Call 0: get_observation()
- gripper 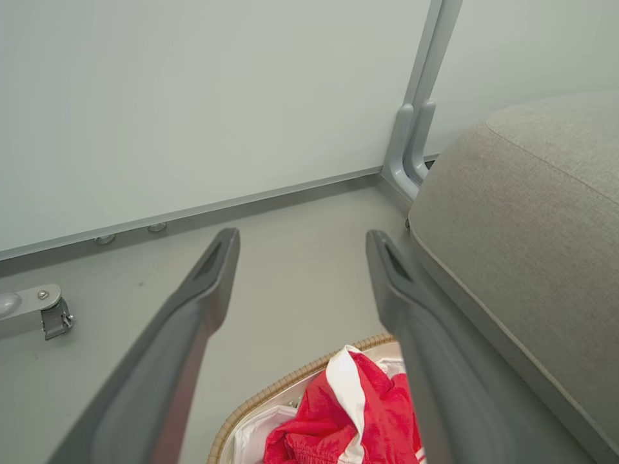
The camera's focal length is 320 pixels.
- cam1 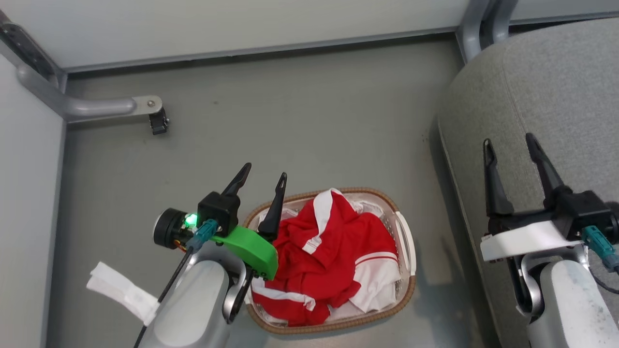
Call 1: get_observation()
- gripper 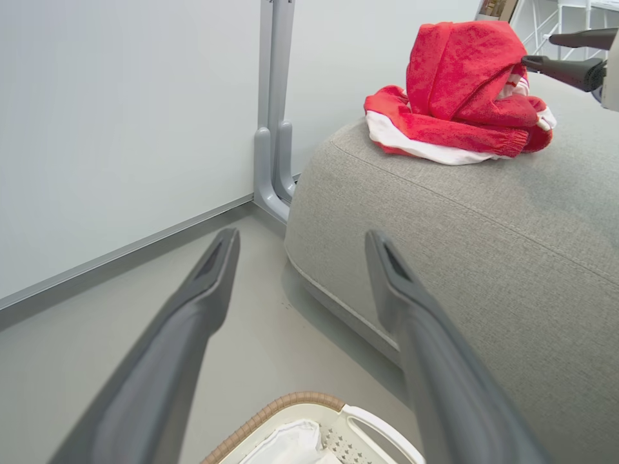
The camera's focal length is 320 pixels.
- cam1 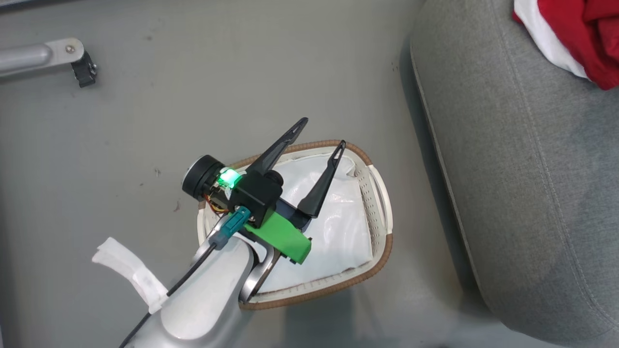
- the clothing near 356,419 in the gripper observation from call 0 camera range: 11.7 inches
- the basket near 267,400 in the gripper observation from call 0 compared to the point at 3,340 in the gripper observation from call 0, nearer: the basket near 267,400 in the gripper observation from call 0
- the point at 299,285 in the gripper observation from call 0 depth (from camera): 24.9 inches
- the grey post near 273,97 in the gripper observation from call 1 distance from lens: 26.4 inches
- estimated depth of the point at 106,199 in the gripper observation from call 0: 21.8 inches
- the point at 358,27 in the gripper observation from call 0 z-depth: 22.1 inches
